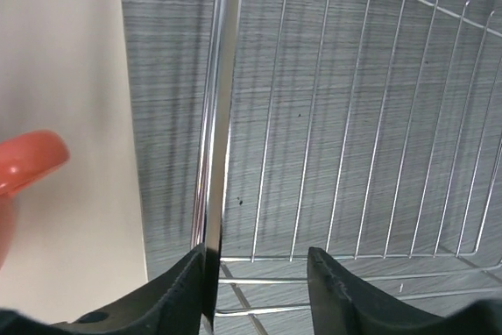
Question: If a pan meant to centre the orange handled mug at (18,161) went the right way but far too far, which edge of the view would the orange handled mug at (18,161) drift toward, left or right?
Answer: Right.

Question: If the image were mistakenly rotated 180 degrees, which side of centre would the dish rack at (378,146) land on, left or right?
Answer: Left.

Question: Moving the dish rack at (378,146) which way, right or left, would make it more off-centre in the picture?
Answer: Right.

